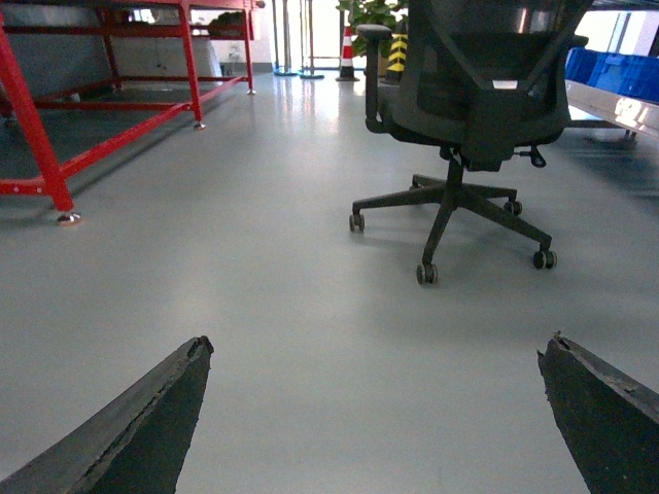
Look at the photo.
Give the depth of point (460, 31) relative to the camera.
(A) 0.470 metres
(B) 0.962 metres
B
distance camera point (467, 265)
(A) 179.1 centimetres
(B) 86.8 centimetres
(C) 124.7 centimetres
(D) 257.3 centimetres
C
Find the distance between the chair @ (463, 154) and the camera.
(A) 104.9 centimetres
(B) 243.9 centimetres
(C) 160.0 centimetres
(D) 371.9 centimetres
A
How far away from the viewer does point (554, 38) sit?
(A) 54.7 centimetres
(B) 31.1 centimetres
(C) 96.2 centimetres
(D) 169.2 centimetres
C
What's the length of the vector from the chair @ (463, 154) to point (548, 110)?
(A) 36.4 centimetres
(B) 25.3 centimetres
B
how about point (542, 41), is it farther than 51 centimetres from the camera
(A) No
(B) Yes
B
